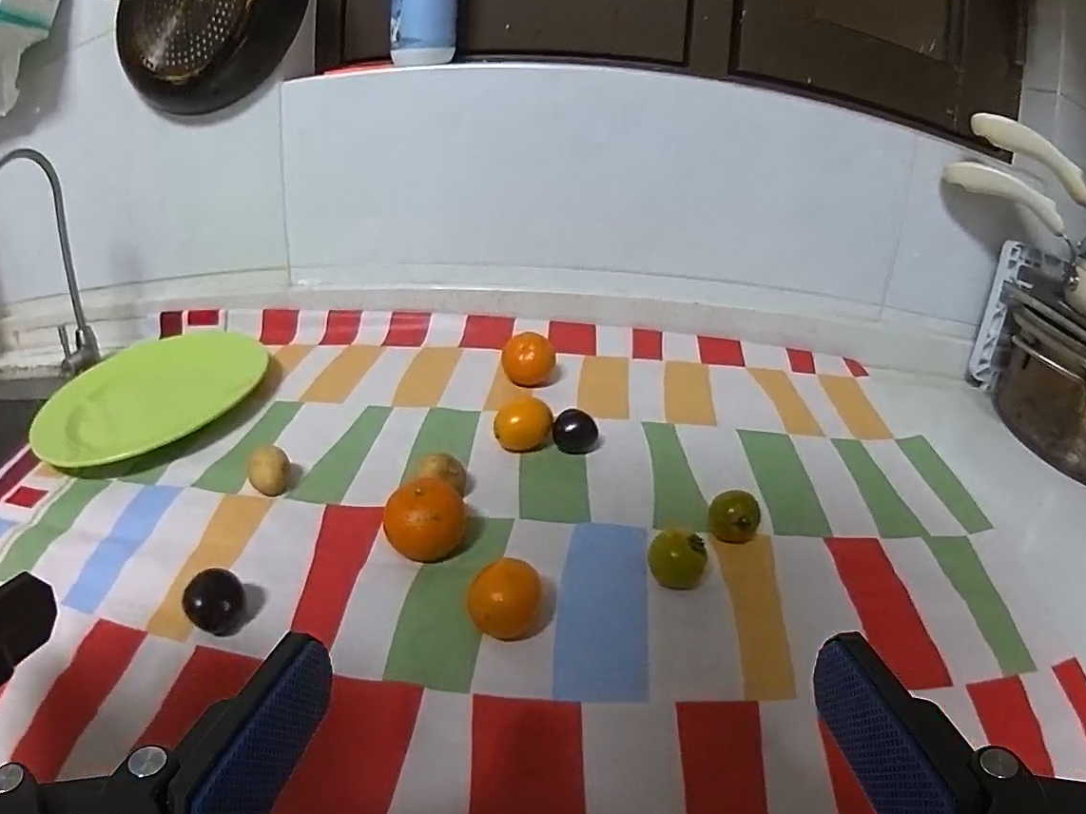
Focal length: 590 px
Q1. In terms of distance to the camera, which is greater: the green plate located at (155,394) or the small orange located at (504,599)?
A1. The green plate is further.

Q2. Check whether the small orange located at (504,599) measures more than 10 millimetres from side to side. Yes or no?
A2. Yes.

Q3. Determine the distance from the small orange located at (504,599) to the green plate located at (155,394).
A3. approx 374 millimetres

